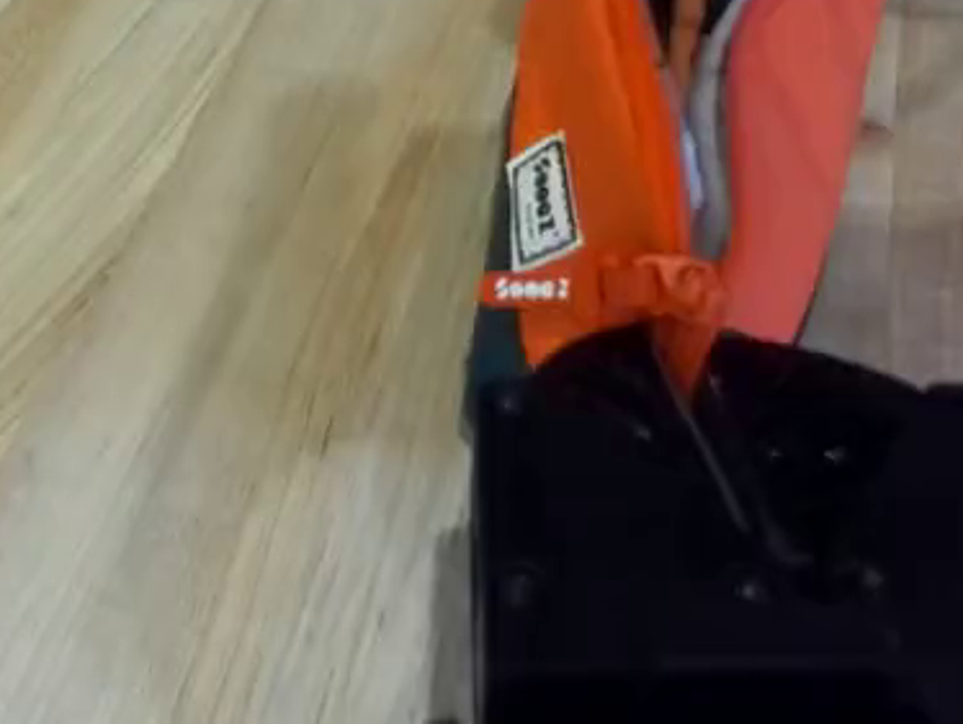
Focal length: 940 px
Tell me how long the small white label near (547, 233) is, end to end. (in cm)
2.8
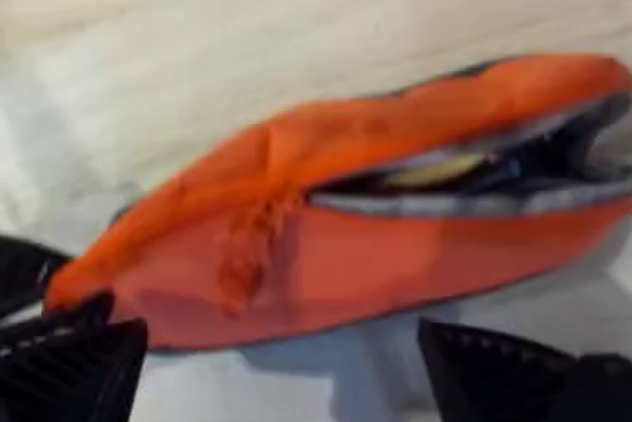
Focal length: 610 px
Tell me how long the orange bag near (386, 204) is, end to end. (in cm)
18.8
